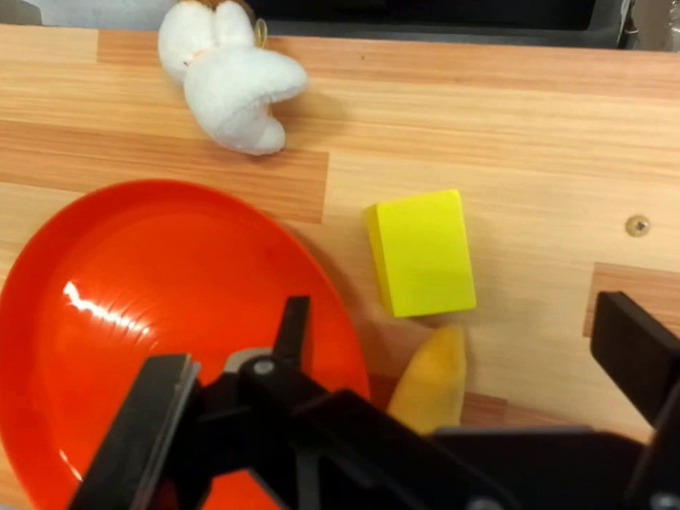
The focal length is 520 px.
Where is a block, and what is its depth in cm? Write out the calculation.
Position in the image: (415, 224)
Endpoints: (411, 197), (429, 314)
Size in the image = √((429 - 411)² + (314 - 197)²) = 118 px
Actual size ≈ 4.6 cm
Depth = focal length × actual size / size in the image = 520 × 4.6 / 118 = 20.3 cm
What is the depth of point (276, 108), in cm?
22.7
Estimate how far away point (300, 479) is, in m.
0.097
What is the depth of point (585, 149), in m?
0.202
